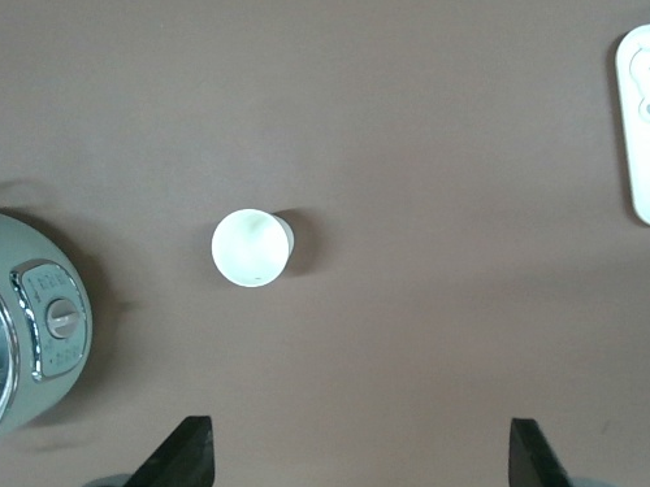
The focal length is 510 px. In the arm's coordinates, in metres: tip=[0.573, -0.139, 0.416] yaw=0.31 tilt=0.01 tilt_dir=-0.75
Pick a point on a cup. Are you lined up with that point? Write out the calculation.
Cup: pixel (251, 239)
Where the gripper would land: (382, 273)
Error right in the image ≈ -0.131 m
Error up in the image ≈ 0.046 m
Image right, in the arm's axes = (cos(yaw), sin(yaw)) = (cos(0.31), sin(0.31)) = (0.952, 0.305)
Image up, in the arm's axes = (-sin(yaw), cos(yaw)) = (-0.305, 0.952)
Move = error right × image right + error up × image up = -0.131 × (0.952, 0.305) + 0.046 × (-0.305, 0.952) = (-0.139, 0.004) m
Target = tip + move = (0.573, -0.139) + (-0.139, 0.004) = (0.434, -0.135) m
Length of the move = √((-0.139)² + 0.004²) = 0.139 m
Lined up (within 0.02 m)? 0.139 ≥ 0.02, so no
